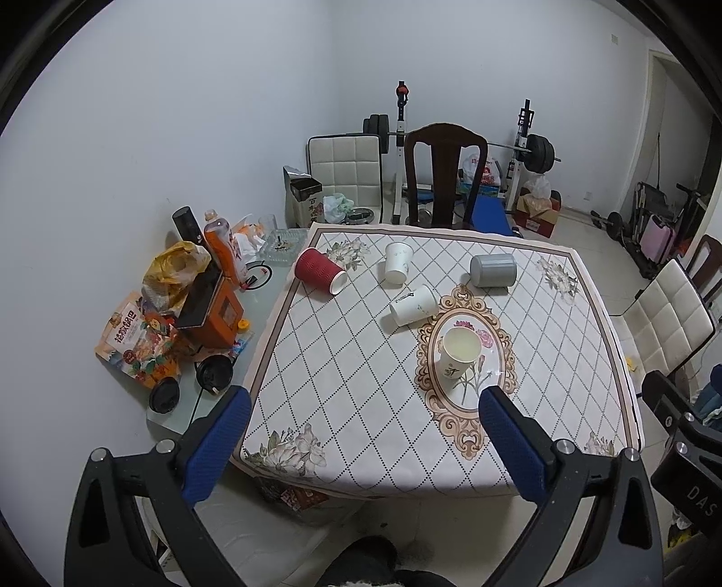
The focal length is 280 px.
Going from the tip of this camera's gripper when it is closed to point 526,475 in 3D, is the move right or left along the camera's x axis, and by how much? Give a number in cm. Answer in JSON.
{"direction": "right", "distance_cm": 5.3}

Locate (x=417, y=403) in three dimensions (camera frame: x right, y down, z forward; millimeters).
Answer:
(91, 167, 421)

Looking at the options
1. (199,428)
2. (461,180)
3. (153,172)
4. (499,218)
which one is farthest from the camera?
(461,180)

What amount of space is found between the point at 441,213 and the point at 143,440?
138.7 centimetres

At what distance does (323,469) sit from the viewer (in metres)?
0.36

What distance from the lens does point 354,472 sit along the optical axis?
352mm

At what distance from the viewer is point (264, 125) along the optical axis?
80.6 centimetres

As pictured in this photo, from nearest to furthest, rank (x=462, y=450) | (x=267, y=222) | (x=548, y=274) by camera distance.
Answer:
1. (x=462, y=450)
2. (x=548, y=274)
3. (x=267, y=222)

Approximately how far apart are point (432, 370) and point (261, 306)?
386 millimetres

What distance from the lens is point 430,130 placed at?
1009 millimetres

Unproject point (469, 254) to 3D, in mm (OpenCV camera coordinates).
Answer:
(273, -116, 657)

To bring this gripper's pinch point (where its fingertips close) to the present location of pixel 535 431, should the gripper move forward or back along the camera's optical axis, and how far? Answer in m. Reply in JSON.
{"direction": "back", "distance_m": 0.058}

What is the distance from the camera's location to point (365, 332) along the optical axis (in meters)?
0.52

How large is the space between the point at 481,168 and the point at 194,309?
1236 mm

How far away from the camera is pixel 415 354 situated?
19.06 inches

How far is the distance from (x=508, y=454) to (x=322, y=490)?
43.2 centimetres

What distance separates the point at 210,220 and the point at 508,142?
7.321 ft

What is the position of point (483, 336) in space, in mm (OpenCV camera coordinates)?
(238, 70, 496)

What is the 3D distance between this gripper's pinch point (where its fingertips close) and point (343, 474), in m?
0.32

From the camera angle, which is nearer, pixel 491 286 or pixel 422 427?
pixel 422 427

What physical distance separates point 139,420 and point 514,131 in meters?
2.63

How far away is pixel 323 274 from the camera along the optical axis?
0.56m

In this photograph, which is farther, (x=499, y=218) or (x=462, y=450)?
(x=499, y=218)

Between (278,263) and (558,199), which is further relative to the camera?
(558,199)

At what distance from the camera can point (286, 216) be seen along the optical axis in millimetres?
1133

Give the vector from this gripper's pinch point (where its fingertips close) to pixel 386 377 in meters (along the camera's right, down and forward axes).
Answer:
(0.042, 0.096, 0.328)

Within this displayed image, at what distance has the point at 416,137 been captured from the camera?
1.03m
